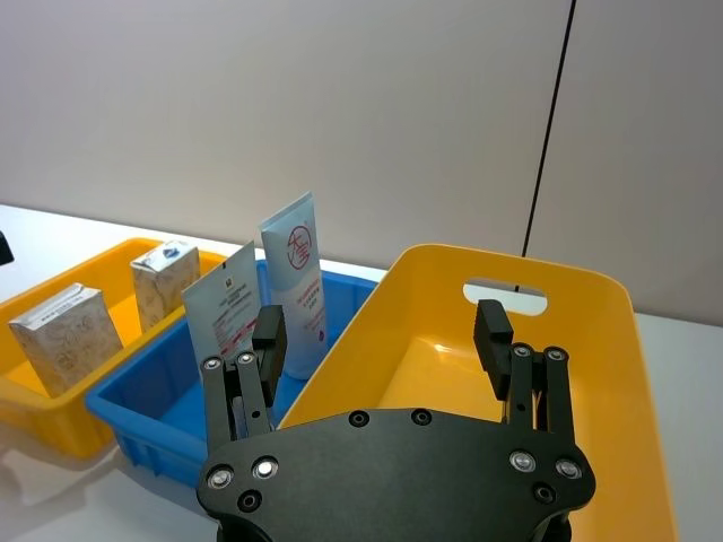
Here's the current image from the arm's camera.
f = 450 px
**Question:** When you look at this picture and think about how far things are from the camera, which would you say is nearer, point [515, 264] or point [227, 233]?
**Answer:** The closer one is point [515, 264].

**Question:** depth of point [298, 321]
(Unit: millimeters)
**Answer:** 400 mm, roughly.

**Question:** Point [70, 209] is how far from the camera, in millimeters?
**Answer:** 805 mm or so.

**Question:** What's the range from the camera to point [364, 359], in millimeters?
**Answer:** It's 371 mm away.

**Question:** What's the distance from my viewpoint to point [327, 46], in millimeters?
**Answer:** Roughly 532 mm from the viewpoint.

